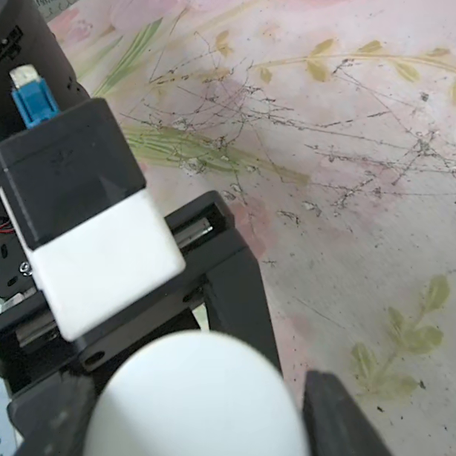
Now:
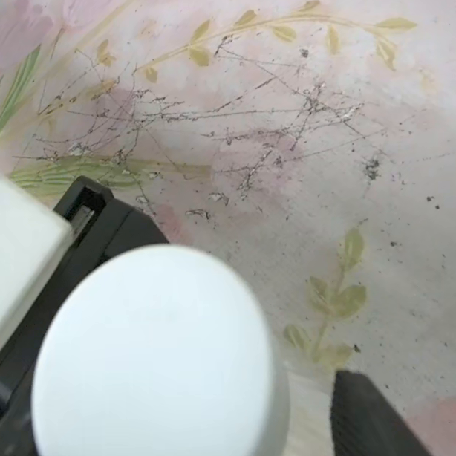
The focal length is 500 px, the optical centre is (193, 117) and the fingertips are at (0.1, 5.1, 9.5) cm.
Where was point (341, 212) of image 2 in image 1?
[432, 256]
